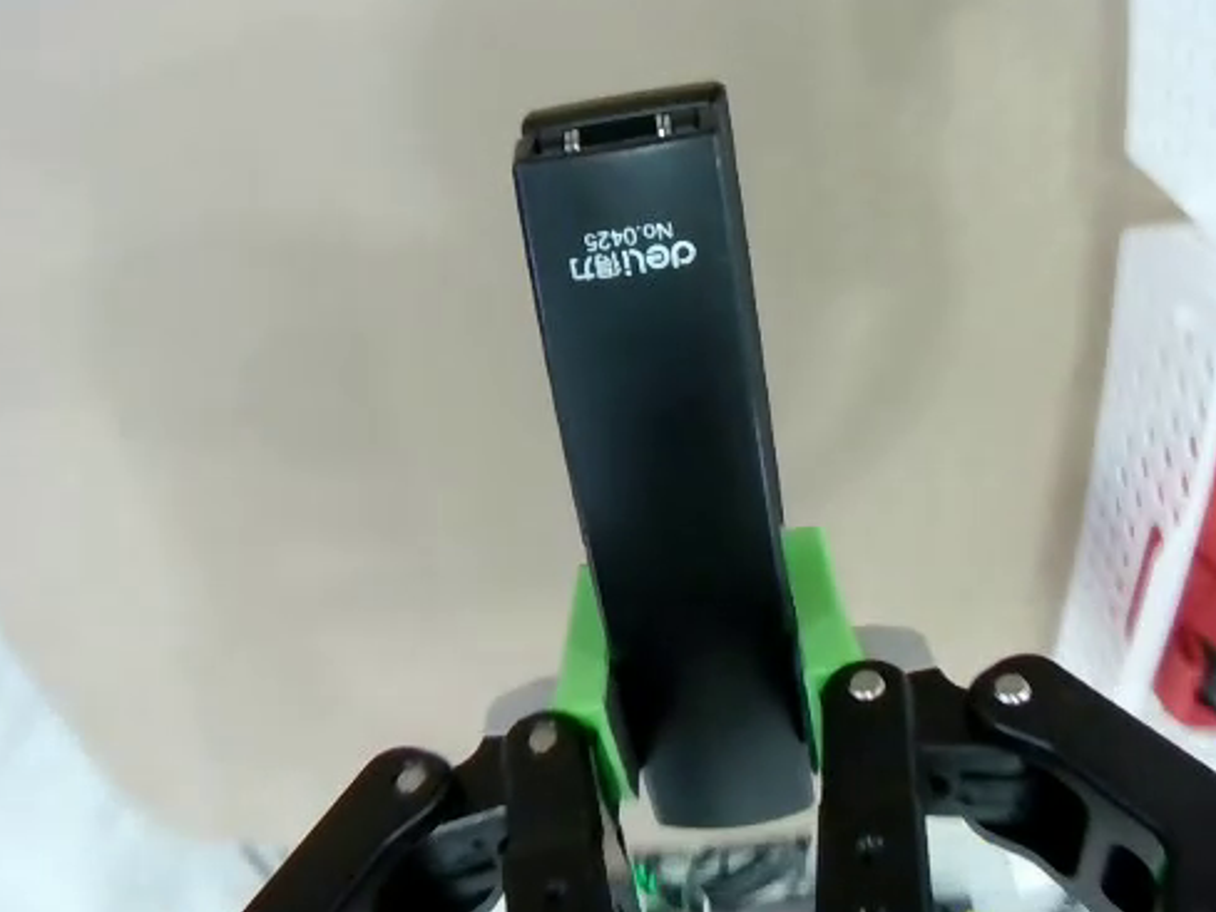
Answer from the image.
Width-wise, the stapler comes in at 0.027 m.
Looking through the camera, the stapler is about 0.119 m away.
